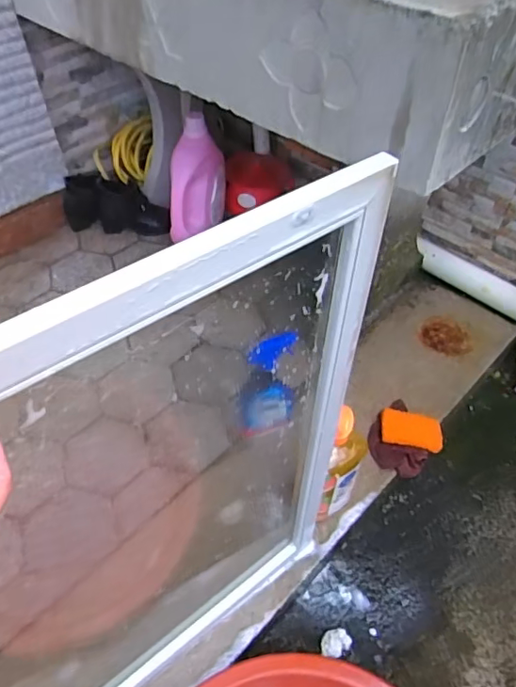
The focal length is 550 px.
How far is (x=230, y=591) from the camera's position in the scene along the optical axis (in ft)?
3.182

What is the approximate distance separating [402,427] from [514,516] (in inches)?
12.82

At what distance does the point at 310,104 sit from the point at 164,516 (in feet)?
2.598

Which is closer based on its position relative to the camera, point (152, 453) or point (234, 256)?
point (234, 256)

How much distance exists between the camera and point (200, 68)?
987 mm

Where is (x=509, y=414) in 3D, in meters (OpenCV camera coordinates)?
(0.643, 0.181, 1.400)

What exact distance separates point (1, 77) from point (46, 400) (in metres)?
0.818

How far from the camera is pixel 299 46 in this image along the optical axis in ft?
2.640

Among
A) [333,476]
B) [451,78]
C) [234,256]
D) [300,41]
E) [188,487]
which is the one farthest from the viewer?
[188,487]

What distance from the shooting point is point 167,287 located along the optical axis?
36.1cm

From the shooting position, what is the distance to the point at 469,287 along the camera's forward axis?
1.523m

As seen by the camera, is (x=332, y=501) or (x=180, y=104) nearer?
(x=332, y=501)

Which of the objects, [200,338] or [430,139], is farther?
[200,338]

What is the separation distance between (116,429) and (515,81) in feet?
3.248

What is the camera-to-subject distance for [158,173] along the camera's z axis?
5.390 feet

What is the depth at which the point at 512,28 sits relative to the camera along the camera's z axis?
71.6cm

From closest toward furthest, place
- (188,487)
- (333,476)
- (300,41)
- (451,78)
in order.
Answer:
1. (451,78)
2. (300,41)
3. (333,476)
4. (188,487)

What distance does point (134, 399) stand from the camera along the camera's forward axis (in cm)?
125.4

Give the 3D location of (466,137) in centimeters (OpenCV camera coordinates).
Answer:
(30.2, -29.8, 79.4)

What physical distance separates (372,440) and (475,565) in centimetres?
32.4

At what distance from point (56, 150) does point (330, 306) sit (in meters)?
1.264

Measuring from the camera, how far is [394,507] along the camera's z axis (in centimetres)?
121.1

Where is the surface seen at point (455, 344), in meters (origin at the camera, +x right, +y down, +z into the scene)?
(0.504, 0.004, 1.403)
